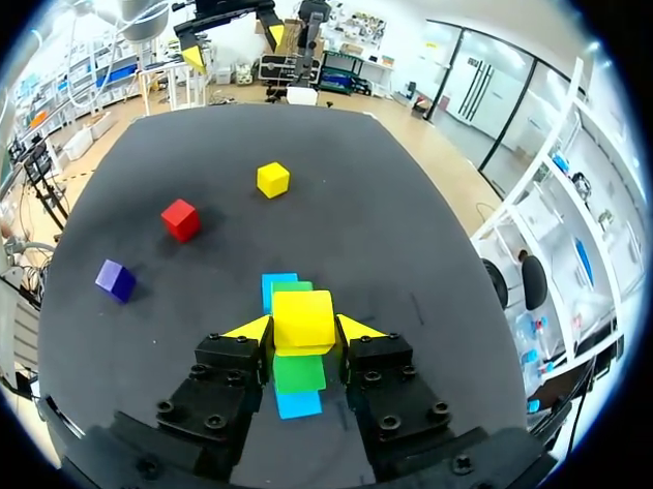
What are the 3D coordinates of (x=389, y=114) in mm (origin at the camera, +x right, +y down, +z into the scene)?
(1028, -2041, 2913)

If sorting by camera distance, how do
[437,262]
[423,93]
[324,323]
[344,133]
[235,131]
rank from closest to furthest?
[324,323], [437,262], [235,131], [344,133], [423,93]

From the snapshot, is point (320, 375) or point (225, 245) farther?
point (225, 245)

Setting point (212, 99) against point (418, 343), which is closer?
point (418, 343)

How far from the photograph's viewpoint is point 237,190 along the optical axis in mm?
263

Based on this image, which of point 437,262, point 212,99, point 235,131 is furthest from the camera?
point 212,99

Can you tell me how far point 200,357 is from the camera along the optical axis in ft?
0.206

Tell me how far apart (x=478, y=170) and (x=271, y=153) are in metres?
3.491

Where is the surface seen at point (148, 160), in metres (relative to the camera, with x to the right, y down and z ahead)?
(-0.303, -0.144, 0.262)

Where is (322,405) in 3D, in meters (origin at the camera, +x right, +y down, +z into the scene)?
(-0.001, 0.136, 0.147)

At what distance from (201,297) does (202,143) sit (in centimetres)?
28.6

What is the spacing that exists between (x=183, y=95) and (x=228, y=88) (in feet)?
2.499

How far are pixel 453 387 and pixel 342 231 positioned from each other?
231mm

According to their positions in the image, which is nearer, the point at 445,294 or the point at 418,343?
the point at 418,343

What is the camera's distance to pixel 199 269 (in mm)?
192

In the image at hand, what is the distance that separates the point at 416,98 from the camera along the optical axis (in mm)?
3371

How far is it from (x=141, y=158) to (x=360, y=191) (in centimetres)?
38.9

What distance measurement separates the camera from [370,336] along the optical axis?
0.087m

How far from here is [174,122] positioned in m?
0.345

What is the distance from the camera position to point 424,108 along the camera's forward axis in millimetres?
3144

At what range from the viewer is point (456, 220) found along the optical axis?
337 millimetres

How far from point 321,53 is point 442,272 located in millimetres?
3713

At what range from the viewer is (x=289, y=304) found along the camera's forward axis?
0.358ft
